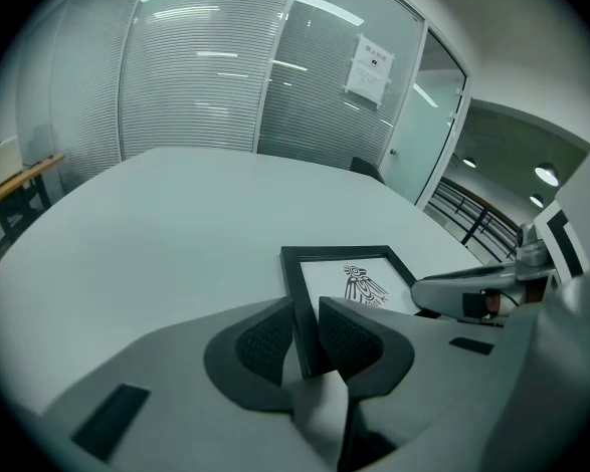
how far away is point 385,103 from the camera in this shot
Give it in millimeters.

Depth: 873 mm.

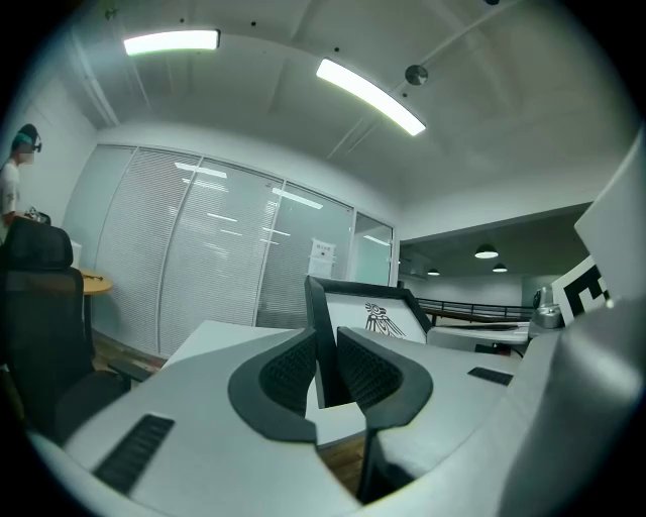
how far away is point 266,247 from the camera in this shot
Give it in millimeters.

Depth: 1745 mm.

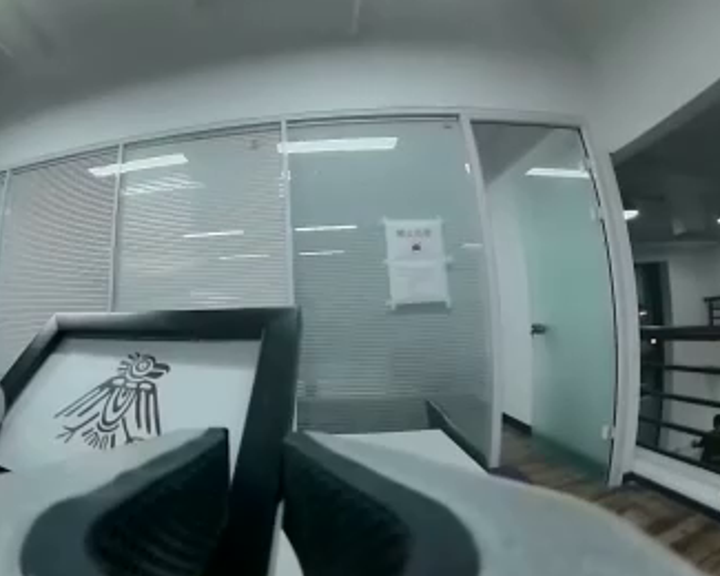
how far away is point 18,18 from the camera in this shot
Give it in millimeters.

Depth: 1301 mm.

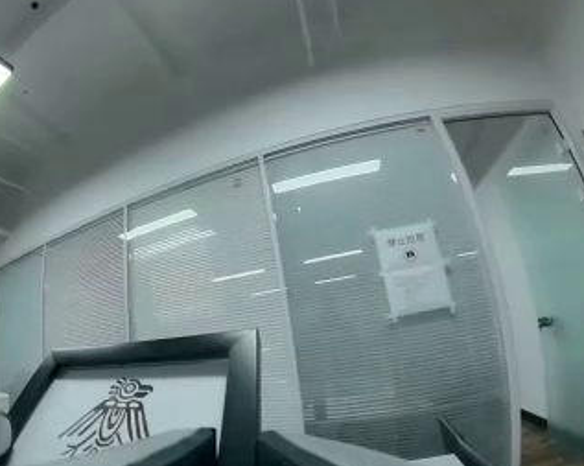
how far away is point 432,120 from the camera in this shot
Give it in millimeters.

Depth: 1789 mm.

